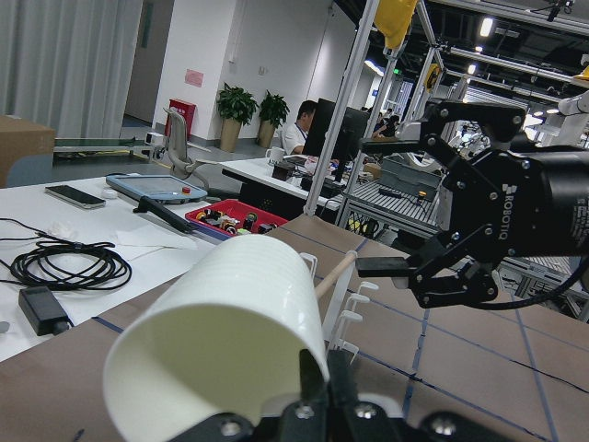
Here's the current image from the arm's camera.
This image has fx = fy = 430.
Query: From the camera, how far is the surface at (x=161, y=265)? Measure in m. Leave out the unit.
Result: 1.021
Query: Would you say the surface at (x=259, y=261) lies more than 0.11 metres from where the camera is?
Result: Yes.
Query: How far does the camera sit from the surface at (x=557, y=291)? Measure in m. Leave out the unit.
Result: 0.337
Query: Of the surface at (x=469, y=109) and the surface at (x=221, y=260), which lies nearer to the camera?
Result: surface at (x=221, y=260)
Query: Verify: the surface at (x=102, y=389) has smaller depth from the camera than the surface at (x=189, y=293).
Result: No.
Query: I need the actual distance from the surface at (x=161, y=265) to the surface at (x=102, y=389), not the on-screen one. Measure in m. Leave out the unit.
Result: 0.517
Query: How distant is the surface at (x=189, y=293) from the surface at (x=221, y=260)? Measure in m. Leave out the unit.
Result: 0.033
